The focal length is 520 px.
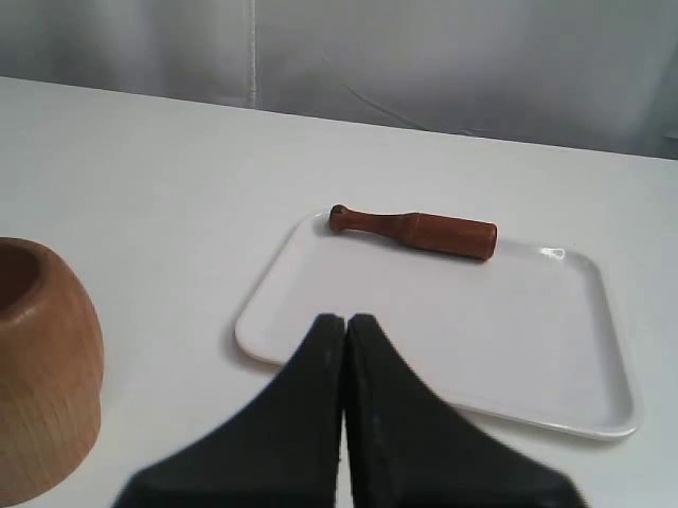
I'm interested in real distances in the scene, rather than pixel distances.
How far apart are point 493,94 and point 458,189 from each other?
0.919 feet

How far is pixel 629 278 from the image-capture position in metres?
0.447

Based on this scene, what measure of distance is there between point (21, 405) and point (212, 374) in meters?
0.126

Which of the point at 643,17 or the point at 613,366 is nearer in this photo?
the point at 613,366

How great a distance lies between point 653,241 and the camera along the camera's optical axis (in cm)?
49.7

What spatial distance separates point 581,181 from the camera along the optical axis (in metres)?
0.597

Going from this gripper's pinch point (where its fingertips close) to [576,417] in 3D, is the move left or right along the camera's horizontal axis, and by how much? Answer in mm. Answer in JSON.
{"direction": "right", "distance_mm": 146}

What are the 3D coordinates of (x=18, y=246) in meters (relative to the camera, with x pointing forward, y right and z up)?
(0.263, -0.159, -0.006)

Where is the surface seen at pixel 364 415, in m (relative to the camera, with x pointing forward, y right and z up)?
(0.076, 0.004, -0.026)

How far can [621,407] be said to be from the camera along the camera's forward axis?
0.331 metres

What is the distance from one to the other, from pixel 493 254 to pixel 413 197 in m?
0.118

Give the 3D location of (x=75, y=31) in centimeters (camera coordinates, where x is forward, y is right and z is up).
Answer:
(83.9, -41.7, 32.3)

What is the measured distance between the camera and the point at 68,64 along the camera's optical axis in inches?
34.29

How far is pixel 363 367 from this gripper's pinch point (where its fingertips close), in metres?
0.032

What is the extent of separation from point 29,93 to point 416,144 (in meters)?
0.557

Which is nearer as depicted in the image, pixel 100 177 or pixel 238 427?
pixel 238 427

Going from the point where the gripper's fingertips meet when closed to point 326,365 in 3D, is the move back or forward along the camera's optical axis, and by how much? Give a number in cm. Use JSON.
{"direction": "back", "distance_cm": 2.9}

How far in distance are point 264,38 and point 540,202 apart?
498mm

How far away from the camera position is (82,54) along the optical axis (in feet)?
2.823

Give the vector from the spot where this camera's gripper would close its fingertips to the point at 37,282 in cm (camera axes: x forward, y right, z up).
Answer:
(12.3, -14.0, 1.1)

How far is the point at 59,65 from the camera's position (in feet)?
2.866

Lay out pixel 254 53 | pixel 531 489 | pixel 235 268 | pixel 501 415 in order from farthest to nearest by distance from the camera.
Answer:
pixel 254 53 → pixel 235 268 → pixel 501 415 → pixel 531 489

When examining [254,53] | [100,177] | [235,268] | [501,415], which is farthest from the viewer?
[254,53]

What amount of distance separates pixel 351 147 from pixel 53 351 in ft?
1.526

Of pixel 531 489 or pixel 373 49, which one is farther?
pixel 373 49

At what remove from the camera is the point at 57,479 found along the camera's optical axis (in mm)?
273

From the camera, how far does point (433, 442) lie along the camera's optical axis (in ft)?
0.215
